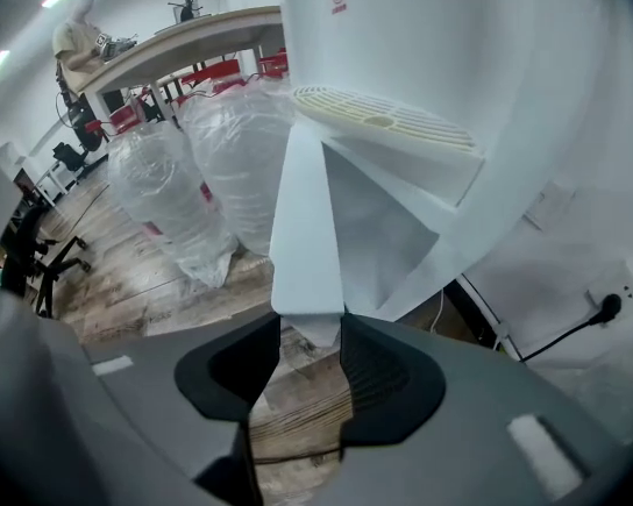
Q: How far off is the point at (257, 304) from whoever took this picture?
a: 18.7 inches
b: 9.7 inches
A: a
Q: From the camera, how far is the point at (240, 227)?
a: 17.2 inches
b: 11.9 inches
c: 24.8 inches
A: a
Q: Compared with the point at (156, 314), is the point at (170, 154) farther from the camera?
a: No
b: Yes
A: a
